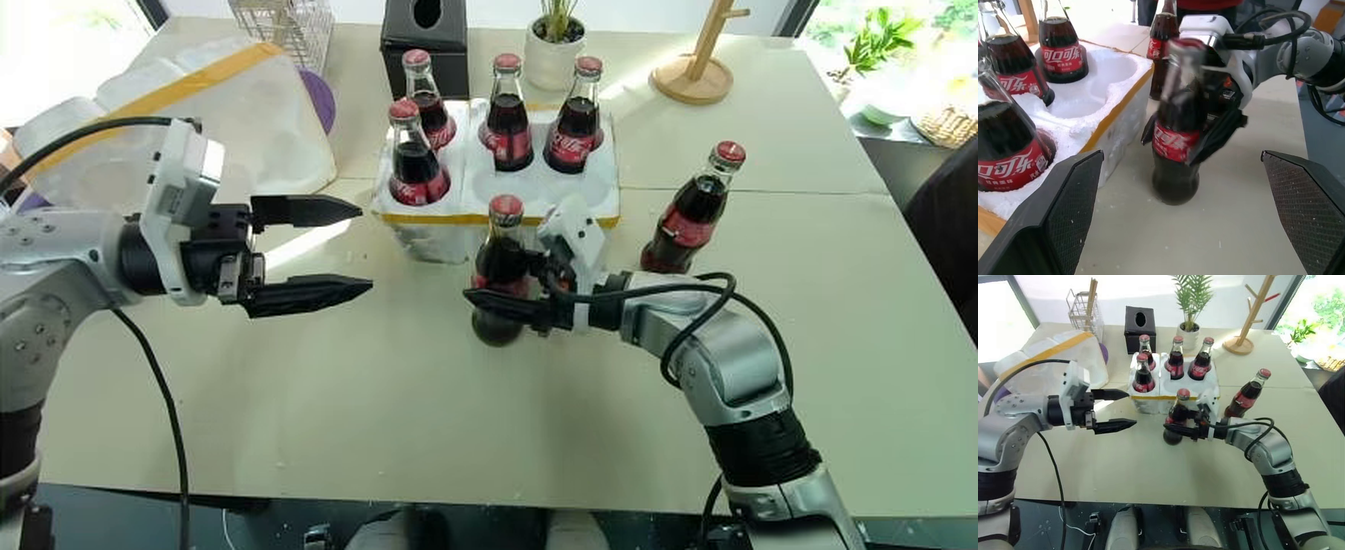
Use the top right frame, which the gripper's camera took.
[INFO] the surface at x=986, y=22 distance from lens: 0.214 m
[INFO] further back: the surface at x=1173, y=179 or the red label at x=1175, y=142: the surface at x=1173, y=179
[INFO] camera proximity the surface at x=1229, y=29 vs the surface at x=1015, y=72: the surface at x=1229, y=29
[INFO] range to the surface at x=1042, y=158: 0.187 m
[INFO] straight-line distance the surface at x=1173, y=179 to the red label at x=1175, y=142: 0.052 m
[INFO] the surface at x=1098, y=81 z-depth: 0.324 m
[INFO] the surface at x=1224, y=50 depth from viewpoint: 0.203 m
